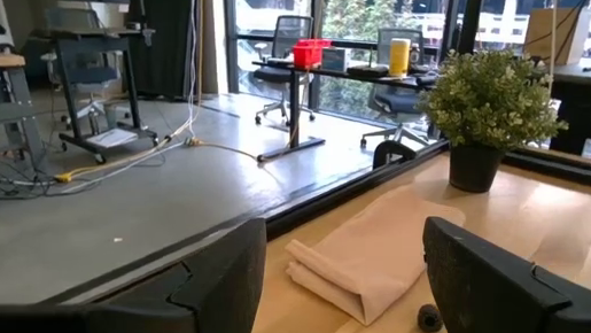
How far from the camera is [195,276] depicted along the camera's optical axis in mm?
70

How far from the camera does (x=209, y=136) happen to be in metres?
3.491

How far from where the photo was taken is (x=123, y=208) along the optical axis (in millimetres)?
2199

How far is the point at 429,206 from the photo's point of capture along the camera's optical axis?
501 mm

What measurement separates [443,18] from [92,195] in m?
3.085

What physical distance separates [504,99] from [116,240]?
1885 mm

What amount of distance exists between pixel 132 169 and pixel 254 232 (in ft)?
9.547

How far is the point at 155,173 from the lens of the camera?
2.673 m

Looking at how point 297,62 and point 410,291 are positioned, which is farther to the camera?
point 297,62

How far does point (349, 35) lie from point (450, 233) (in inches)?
155.96

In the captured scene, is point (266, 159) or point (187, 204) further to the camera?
point (266, 159)

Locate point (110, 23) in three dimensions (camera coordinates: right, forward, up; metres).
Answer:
(-1.493, 3.078, 1.157)

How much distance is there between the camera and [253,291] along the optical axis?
0.090 metres

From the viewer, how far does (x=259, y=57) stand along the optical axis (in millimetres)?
4544

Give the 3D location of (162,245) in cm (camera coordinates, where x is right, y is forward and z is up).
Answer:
(-65.7, 186.1, -39.0)

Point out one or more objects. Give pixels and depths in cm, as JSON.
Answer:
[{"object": "sheet", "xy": [374, 256], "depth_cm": 40.1}, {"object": "plant", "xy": [492, 107], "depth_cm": 50.4}, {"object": "dark berry", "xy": [430, 318], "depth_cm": 31.4}]

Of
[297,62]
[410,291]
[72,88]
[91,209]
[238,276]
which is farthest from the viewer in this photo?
[72,88]

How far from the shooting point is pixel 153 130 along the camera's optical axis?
137.64 inches
